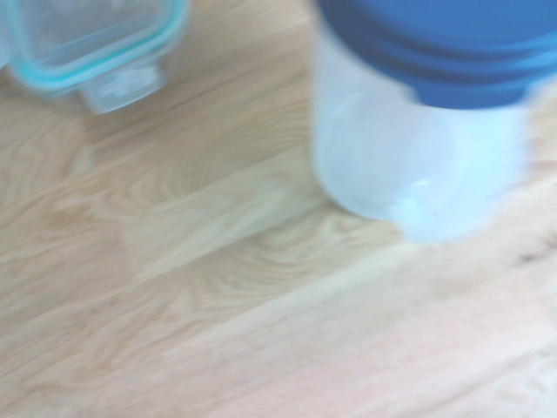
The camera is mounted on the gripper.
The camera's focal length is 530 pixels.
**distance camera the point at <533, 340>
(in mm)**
358 millimetres

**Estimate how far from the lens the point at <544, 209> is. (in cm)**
38.7 centimetres

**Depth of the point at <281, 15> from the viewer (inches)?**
17.6 inches

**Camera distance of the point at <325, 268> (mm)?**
378 millimetres

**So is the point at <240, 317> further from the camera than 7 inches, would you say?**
Yep

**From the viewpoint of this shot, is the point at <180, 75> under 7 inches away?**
Nope

